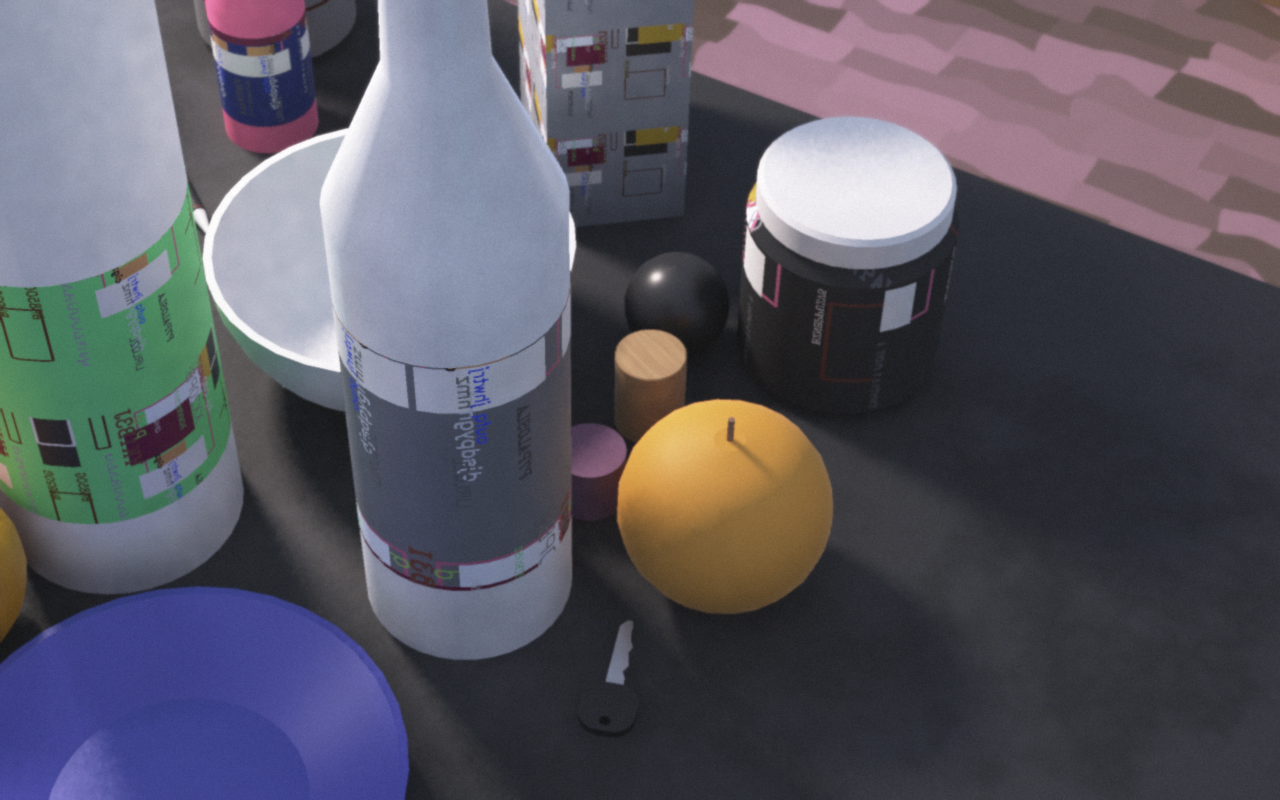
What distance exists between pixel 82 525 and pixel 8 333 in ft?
0.311

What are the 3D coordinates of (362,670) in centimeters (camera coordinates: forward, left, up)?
(70.8, 9.5, -9.3)

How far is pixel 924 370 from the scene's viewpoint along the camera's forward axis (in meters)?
0.824

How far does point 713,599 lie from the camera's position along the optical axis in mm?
723

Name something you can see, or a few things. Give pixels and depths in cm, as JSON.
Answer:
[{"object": "jar", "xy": [846, 264], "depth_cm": 76.5}, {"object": "key", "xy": [611, 694], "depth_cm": 72.6}]

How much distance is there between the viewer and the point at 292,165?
2.768 ft

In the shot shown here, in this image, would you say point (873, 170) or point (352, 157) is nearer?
point (352, 157)

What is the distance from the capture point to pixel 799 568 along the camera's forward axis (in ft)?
2.378

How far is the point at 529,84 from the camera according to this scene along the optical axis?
908 millimetres

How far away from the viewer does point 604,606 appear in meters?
0.758

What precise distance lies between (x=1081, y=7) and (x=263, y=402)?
1.830 meters

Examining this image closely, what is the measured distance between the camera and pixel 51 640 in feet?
2.344

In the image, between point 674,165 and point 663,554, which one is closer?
point 663,554

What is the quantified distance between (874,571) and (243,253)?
28.3 cm

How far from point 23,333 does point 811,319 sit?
0.291 metres

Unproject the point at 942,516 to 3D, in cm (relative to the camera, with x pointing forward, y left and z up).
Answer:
(79.1, -11.6, -4.5)

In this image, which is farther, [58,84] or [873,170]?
[873,170]

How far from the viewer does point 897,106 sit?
2.323m
